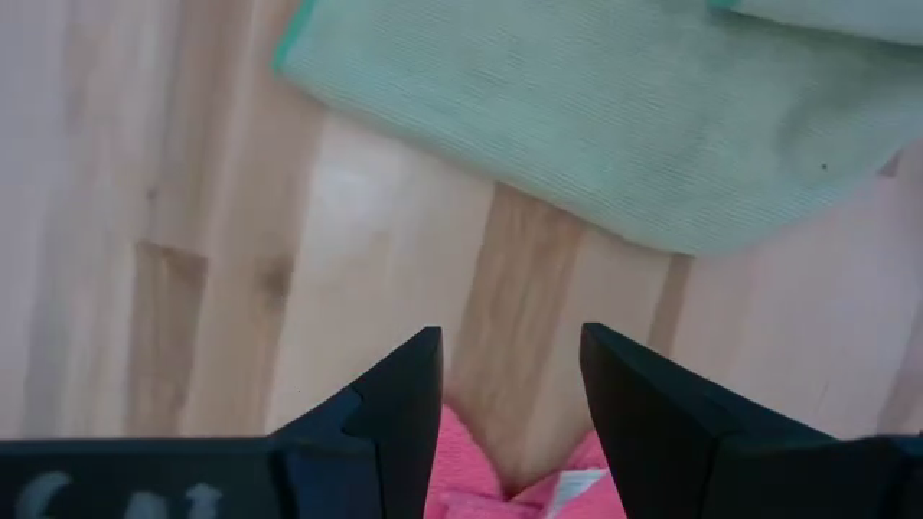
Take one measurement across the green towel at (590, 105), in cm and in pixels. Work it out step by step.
True span ≈ 27.4 cm
Edges: (283, 38), (877, 168)
Span in the image = √((877 - 283)² + (168 - 38)²) = 608 px
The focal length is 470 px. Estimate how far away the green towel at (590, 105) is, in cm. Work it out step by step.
Distance = focal length × true span / span in the image = 470 × 27.4 / 608 = 21.2 cm
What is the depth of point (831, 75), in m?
0.204
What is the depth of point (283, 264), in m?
0.233
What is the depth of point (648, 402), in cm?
7.4
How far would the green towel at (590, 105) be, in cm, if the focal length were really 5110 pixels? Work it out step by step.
Distance = focal length × true span / span in the image = 5110 × 27.4 / 608 = 230.3 cm
